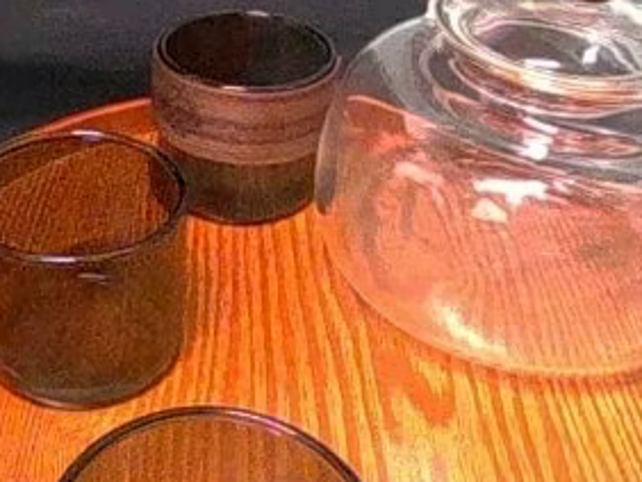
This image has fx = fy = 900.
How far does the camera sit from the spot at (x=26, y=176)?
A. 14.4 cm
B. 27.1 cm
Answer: B. 27.1 cm
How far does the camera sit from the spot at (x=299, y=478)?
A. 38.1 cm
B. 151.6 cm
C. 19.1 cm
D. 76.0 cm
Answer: C. 19.1 cm
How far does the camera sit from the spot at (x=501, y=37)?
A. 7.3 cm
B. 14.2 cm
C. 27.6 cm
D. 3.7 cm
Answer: C. 27.6 cm
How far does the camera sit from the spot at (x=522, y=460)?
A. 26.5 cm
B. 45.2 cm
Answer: A. 26.5 cm
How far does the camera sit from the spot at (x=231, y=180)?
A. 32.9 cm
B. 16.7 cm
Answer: A. 32.9 cm
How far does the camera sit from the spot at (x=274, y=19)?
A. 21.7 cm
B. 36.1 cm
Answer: B. 36.1 cm
